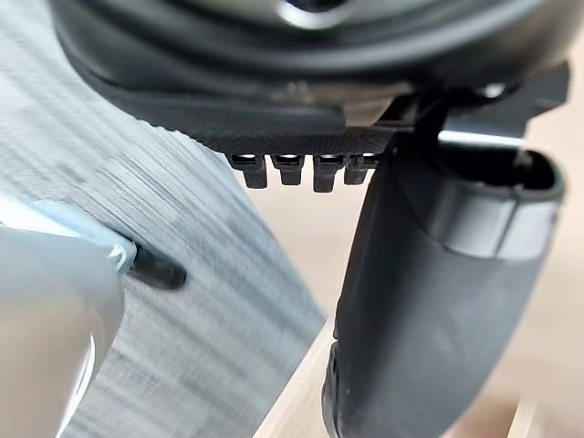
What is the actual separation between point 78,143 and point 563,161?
0.674 meters

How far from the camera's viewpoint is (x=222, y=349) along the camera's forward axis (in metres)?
0.603

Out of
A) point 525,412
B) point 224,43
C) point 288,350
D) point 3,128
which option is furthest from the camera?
point 288,350

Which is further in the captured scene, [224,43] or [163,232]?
[163,232]

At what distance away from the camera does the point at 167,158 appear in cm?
57.1

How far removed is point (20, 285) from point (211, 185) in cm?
44.5

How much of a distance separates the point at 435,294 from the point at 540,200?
0.069ft

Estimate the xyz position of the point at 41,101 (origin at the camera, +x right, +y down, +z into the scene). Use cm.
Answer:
(-46.5, -23.1, 47.5)

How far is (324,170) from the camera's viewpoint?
4.80 inches

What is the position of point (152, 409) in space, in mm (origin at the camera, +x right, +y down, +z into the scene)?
(-297, 347, 533)

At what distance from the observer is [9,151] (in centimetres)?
45.1

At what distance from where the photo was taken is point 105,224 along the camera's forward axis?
512 mm

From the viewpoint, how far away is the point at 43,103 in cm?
47.6

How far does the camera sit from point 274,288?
0.671 meters

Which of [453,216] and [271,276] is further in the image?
[271,276]

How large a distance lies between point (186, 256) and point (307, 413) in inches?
18.03

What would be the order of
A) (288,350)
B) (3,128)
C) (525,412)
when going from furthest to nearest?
(288,350) → (3,128) → (525,412)

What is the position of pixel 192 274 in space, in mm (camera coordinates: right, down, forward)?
(-238, 89, 582)

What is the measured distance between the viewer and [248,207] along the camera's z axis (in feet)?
2.138

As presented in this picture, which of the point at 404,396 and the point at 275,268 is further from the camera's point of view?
the point at 275,268

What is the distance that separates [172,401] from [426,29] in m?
0.691

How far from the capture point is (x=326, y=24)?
38 mm

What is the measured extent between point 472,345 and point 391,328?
0.015 metres
